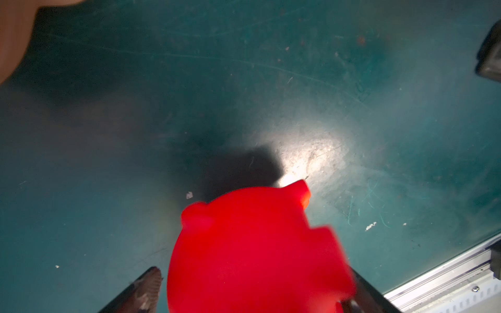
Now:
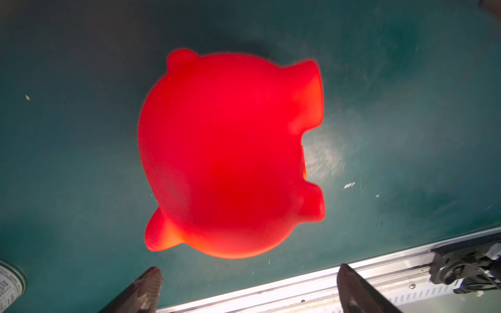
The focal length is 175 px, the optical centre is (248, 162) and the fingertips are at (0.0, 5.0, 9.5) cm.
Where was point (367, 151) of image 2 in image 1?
[379, 192]
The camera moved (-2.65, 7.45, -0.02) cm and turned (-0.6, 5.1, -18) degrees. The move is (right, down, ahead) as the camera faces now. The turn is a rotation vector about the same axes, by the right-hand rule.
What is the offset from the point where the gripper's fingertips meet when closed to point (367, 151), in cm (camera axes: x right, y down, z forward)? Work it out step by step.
Match in image 1: (379, 192)
Lens distortion: small
Corrected for the turn = (379, 192) rotated by (0.6, -5.1, 18) degrees = (342, 223)
Parallax in y = 223 - 151 = 72 px
Pixels from centre = 223 - 162 = 61 px
Depth = (focal length * move down - pixels from centre * move ahead) / parallax = (175 * 7.45 - 61 * (-0.02)) / 72 = (1303.75 - (-1.22)) / 72 = 1304.97 / 72 = 18.1 cm
Right of the camera = (x - centre x) * depth / focal length = (367 - 248) * 18.1 / 175 = 12.3 cm
Down from the camera = (y - centre y) * depth / focal length = (151 - 162) * 18.1 / 175 = -1.1 cm
From the fingertips = (right, down, depth) - fingertips = (12.3, -1.1, 18.1) - (0.0, 5.0, 9.5) = (12.3, -6.1, 8.6) cm
Is that point where the fingertips would close? no
